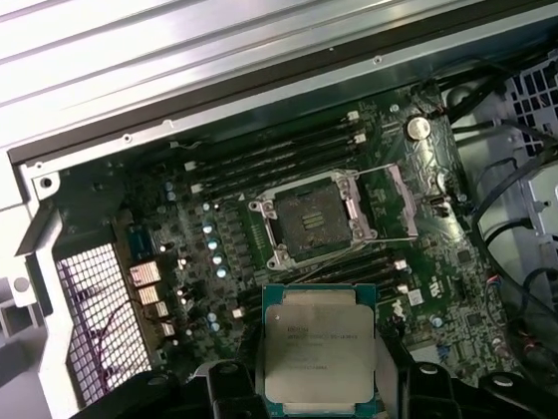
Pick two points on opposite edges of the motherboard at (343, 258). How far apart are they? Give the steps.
Actual size ≈ 29.3 cm
Opposite edges: (141, 305), (468, 229)
Size in the image = √((468 - 141)² + (305 - 229)²) = 336 px
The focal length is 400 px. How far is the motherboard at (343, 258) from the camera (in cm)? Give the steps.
Distance = focal length · actual size / size in the image = 400 · 29.3 / 336 = 34.9 cm
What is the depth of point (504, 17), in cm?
20.2
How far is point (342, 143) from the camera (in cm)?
35.1
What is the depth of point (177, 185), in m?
0.359
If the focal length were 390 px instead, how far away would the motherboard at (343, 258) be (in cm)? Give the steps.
Distance = focal length · actual size / size in the image = 390 · 29.3 / 336 = 34.0 cm
